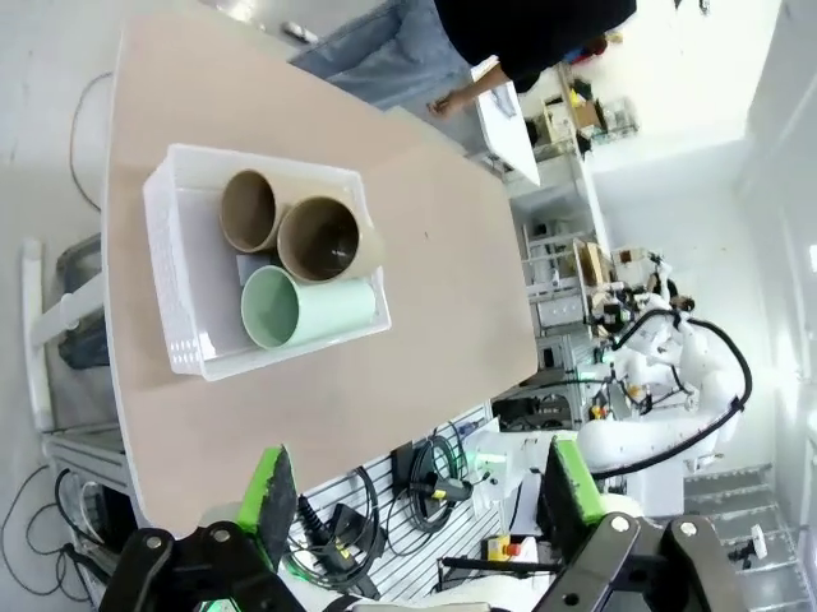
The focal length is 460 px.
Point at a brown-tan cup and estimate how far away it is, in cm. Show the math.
Location: (250, 216)
Edge pixels: (240, 250), (261, 173)
Size in the image = √((261 - 240)² + (250 - 173)²) = 80 px
True size ≈ 8.4 cm
Distance = focal length · true size / size in the image = 460 · 8.4 / 80 = 48.3 cm
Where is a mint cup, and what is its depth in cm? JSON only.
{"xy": [285, 313], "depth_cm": 48.4}
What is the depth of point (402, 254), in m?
0.788
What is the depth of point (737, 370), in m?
0.980
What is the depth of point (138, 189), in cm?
39.7
